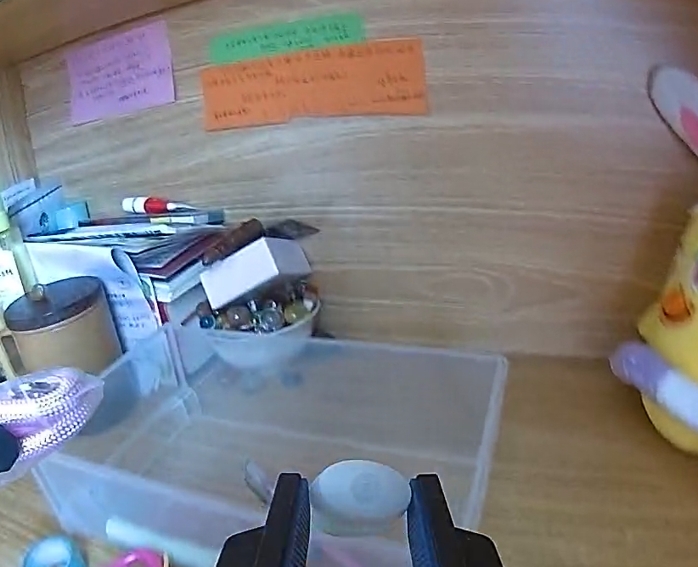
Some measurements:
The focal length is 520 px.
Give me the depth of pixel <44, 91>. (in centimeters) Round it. About 52 centimeters.
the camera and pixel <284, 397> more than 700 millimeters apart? No.
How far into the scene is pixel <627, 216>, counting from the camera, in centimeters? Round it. About 38 centimeters.
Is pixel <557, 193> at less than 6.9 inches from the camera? No.
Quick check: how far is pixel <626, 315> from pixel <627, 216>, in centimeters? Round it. About 9 centimeters.
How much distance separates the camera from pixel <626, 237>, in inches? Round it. About 15 inches.
